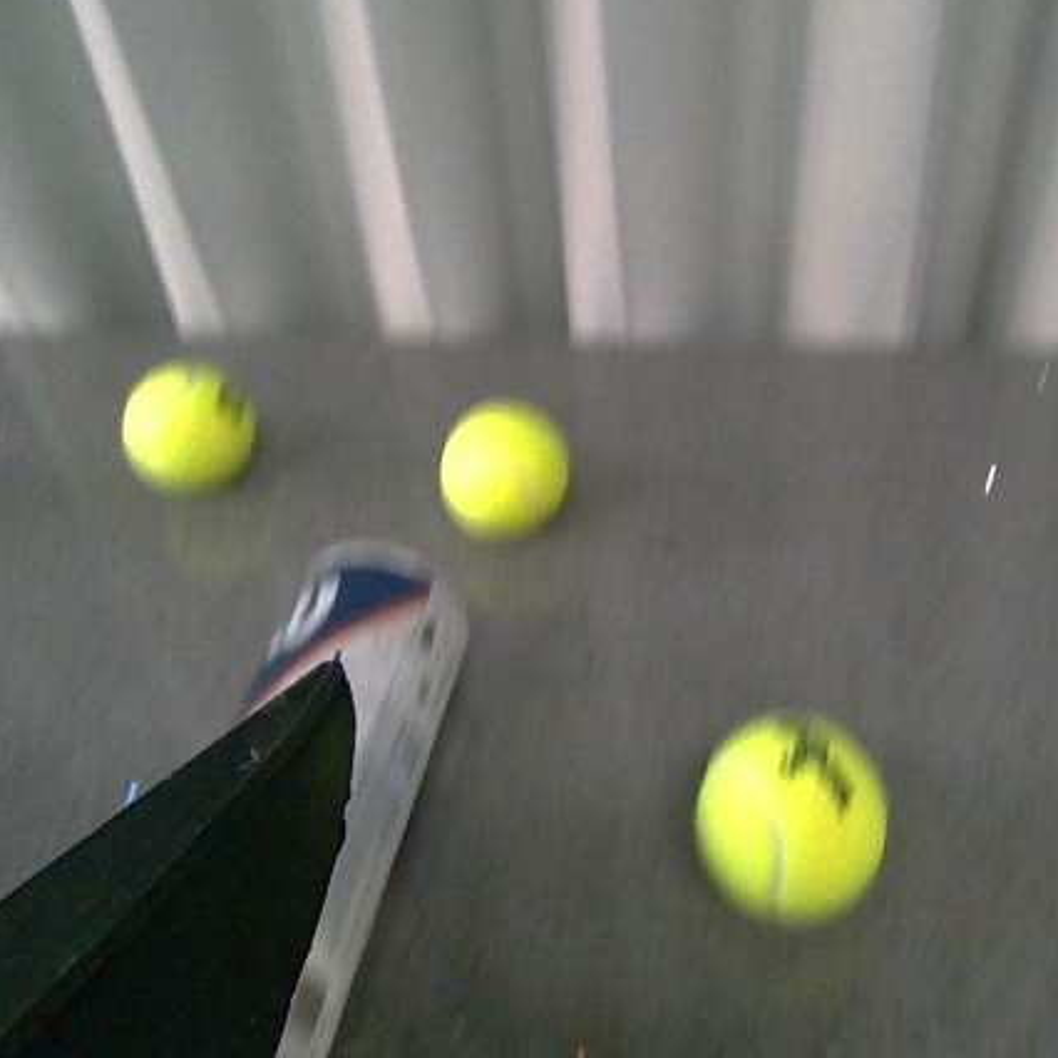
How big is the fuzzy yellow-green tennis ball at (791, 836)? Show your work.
Physical size ≈ 7.1 cm
Endpoints: (791, 714), (791, 925)
Apparent size = 925 − 714 = 211 px
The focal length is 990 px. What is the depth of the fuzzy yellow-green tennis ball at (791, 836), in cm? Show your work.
Depth = focal length × physical size / apparent size = 990 × 7.1 / 211 = 33.3 cm
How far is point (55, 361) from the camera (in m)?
0.679
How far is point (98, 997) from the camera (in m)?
0.064
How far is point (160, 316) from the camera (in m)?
0.747
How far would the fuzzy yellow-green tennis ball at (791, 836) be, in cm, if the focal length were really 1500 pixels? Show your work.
Depth = focal length × physical size / apparent size = 1500 × 7.1 / 211 = 50.5 cm
